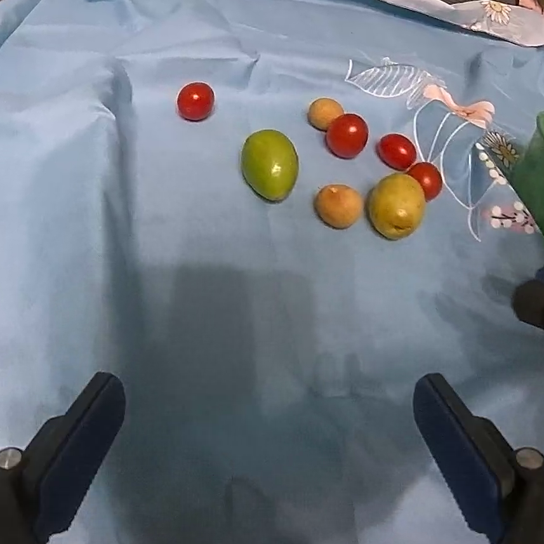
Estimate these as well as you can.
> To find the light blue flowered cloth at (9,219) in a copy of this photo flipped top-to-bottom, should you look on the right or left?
left
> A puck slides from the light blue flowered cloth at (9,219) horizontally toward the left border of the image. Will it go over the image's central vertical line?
no
